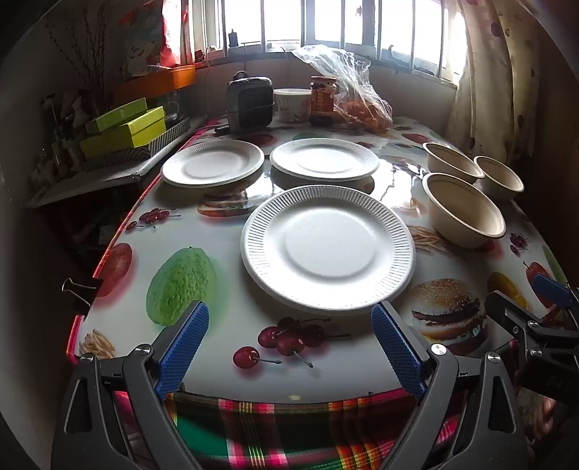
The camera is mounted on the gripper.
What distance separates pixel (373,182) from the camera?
Approx. 31.1 centimetres
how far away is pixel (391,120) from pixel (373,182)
Approx. 37.8 centimetres
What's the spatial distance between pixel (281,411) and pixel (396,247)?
Approx. 18.4 centimetres
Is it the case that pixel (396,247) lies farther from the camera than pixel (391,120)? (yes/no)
No
